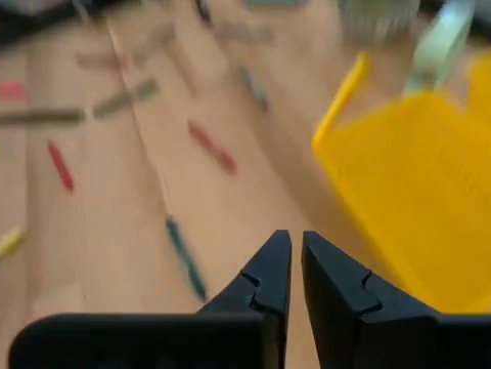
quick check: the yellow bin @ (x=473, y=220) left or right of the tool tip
Right, that's it.
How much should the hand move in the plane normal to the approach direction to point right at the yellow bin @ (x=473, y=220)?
It's 14.7 centimeters right and 5.9 centimeters down in the gripper's frame.
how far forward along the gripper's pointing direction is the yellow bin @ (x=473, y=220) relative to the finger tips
13.5 centimeters forward.
